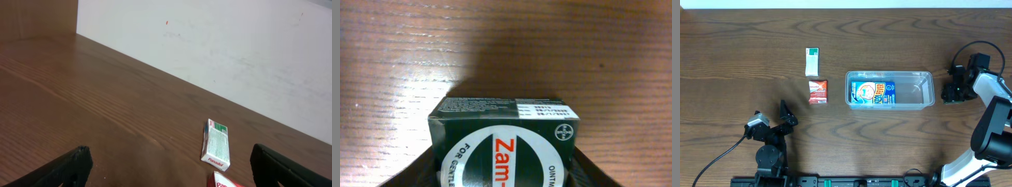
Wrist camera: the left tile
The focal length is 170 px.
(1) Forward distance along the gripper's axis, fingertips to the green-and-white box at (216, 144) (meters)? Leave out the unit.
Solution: 0.188
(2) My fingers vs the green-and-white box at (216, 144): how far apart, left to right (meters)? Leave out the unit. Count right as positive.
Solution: +0.099
